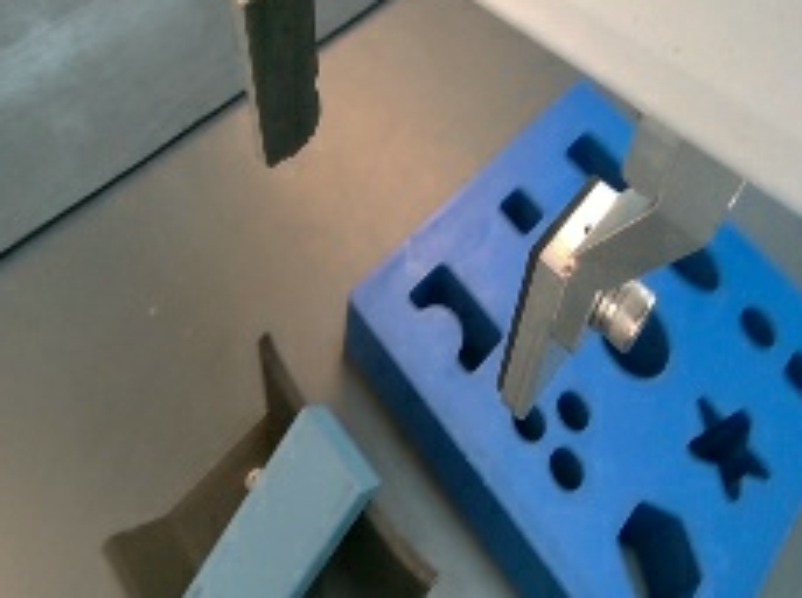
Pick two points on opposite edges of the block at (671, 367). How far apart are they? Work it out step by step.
Physical span ≈ 23.3 cm
Edges: (485, 541), (774, 271)
Apparent span = √((774 - 485)² + (541 - 271)²) = 396 px
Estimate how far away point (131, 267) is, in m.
0.36
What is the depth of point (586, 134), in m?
0.38
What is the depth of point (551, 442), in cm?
29.0
